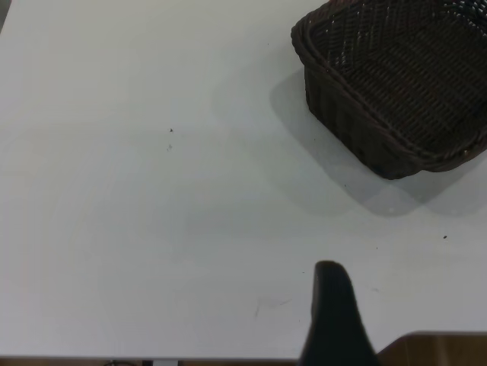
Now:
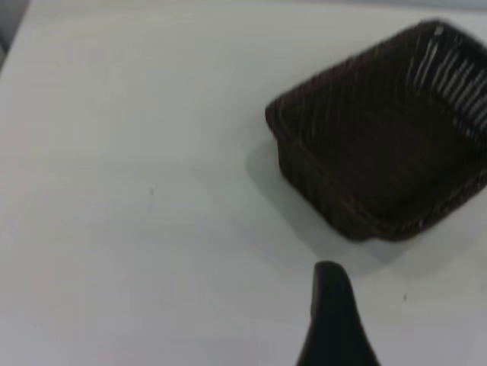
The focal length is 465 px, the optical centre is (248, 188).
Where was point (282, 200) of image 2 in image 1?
[309, 136]
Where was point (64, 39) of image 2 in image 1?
out of view
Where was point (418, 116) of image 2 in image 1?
[459, 43]
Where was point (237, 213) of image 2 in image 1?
[260, 151]
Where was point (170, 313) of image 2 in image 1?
[191, 252]
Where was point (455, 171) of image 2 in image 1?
out of view
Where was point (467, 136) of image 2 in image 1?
out of view
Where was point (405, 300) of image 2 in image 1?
[444, 240]
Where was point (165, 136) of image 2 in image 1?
[182, 71]
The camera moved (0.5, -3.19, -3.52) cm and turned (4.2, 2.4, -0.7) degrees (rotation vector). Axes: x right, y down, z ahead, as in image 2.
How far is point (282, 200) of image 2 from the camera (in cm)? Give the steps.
Same point in image 1: (309, 136)
Lens distortion: small
Corrected for the turn = (309, 136) rotated by (-4.2, -2.4, 0.7) degrees = (289, 171)
Shift in y = 171 - 200 = -29 px
Pixels from centre = 171 - 188 = -17 px
Depth = (focal length * move down - pixels from centre * move ahead) / shift = (465 * (-3.19) - (-17) * (-3.52)) / (-29) = (-1483.35 - 59.84) / (-29) = -1543.19 / (-29) = 53.2 cm
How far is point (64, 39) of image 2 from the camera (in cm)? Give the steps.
Same point in image 1: out of view, so can't triangulate
Depth ~ 64.9 cm
